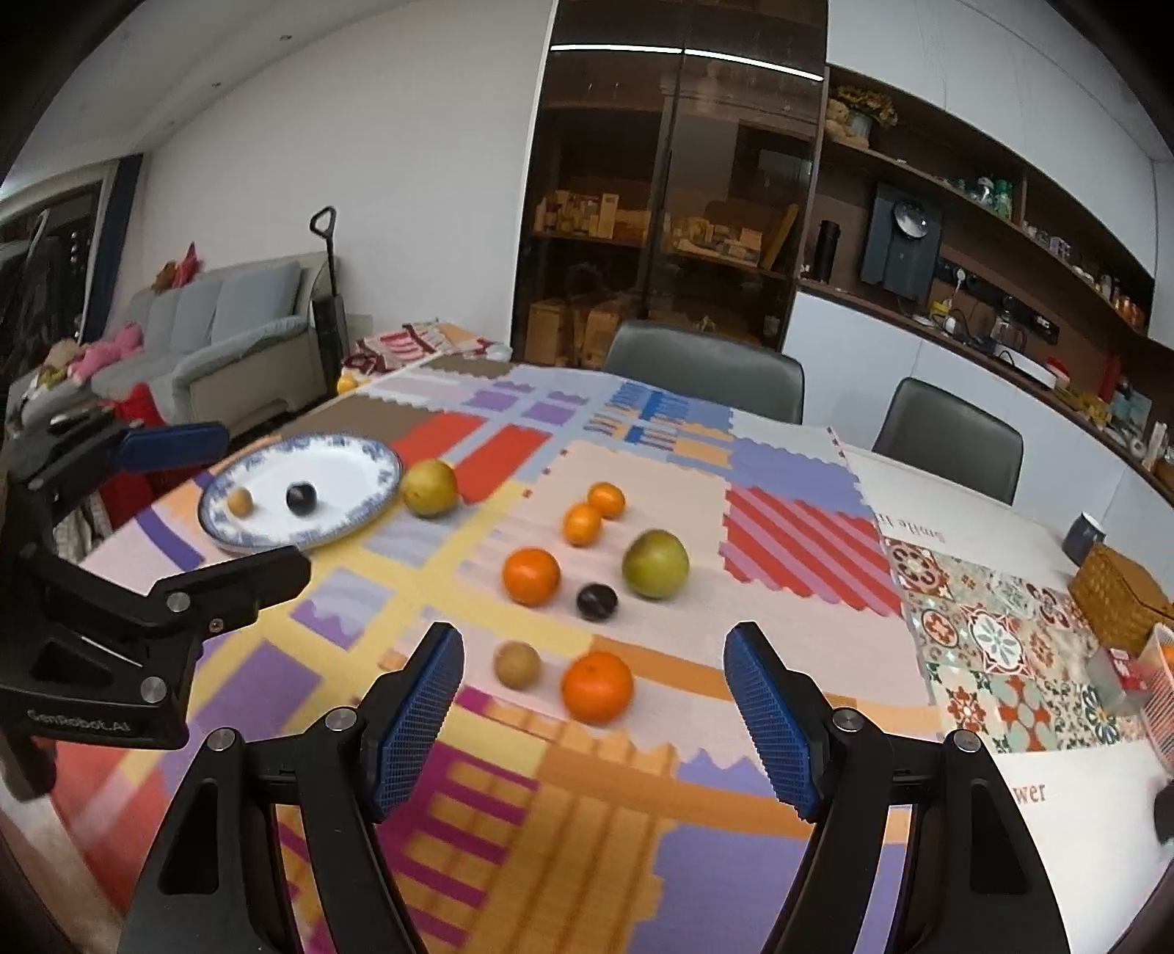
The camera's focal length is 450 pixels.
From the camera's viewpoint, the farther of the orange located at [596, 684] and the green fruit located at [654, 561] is the green fruit.
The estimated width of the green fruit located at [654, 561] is 4.7 centimetres.
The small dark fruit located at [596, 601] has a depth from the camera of 29.1 centimetres.
